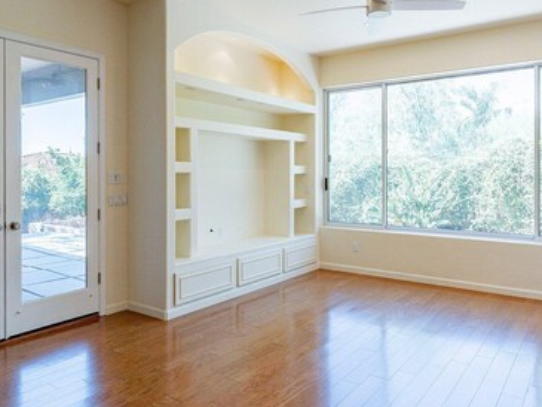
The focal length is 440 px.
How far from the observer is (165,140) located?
408cm

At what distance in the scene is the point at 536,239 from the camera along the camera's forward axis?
4814mm

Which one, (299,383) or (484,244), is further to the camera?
(484,244)

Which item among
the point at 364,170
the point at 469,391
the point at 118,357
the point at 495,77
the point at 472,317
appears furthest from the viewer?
the point at 364,170

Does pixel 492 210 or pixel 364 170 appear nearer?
pixel 492 210

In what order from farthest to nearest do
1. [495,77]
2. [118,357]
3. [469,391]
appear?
[495,77], [118,357], [469,391]

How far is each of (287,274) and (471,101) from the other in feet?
10.2

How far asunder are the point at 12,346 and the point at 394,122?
4797 millimetres

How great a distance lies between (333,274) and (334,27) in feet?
10.4

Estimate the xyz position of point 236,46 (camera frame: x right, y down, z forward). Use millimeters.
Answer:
(-430, -1985, 5362)

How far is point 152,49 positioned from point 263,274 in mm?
2791

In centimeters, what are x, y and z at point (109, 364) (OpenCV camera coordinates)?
(-116, 115, 323)

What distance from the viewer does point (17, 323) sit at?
3701 millimetres

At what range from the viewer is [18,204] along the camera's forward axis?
3638mm

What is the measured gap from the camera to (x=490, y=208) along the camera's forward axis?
16.7ft

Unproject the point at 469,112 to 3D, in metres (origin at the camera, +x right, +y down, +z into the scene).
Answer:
(2.39, -1.11, 5.14)

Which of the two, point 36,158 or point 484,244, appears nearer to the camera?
point 36,158

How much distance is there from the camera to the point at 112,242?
434 cm

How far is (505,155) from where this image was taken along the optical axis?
16.2ft

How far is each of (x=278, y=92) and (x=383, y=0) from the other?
3.05 metres

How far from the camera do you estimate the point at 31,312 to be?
12.5 feet

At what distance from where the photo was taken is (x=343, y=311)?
441 centimetres

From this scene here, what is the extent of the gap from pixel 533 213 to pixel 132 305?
14.4ft
